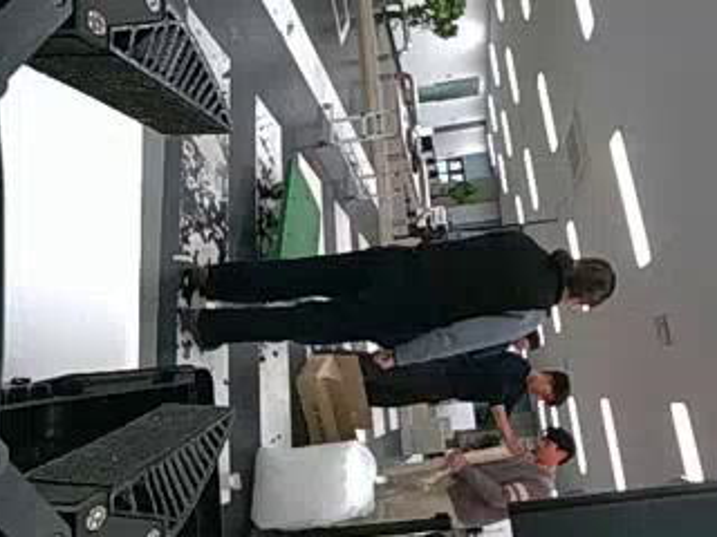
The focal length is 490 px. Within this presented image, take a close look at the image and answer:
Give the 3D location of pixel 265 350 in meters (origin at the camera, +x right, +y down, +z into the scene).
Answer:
(-0.501, 0.448, 2.737)

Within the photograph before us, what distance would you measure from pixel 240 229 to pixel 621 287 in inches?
155.02

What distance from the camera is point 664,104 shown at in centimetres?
333.8

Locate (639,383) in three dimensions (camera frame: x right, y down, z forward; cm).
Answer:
(278.9, 115.0, 454.9)

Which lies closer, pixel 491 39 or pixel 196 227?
pixel 196 227

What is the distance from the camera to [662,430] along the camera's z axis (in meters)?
4.071

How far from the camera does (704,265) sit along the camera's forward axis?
3018 millimetres

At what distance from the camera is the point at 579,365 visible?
7.117 metres

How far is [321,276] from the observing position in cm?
218.6

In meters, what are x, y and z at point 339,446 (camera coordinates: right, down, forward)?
(-0.084, 0.835, 2.303)

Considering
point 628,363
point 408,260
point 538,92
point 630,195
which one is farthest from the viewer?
point 538,92

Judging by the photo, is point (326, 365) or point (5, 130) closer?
point (5, 130)

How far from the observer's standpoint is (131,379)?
0.354 meters

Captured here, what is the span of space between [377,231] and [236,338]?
15.641 ft

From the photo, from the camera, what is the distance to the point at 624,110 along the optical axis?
4145 millimetres

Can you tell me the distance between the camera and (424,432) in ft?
21.548

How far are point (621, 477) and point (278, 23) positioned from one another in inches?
234.88

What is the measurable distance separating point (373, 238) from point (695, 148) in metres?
4.076

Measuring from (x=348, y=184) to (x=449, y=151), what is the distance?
17.809 feet

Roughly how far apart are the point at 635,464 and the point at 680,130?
366.5 centimetres

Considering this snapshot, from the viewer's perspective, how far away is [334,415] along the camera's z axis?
3.119 m

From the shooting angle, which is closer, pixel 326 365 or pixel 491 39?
pixel 326 365

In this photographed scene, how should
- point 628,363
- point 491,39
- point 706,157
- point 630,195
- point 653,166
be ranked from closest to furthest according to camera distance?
1. point 706,157
2. point 653,166
3. point 630,195
4. point 628,363
5. point 491,39
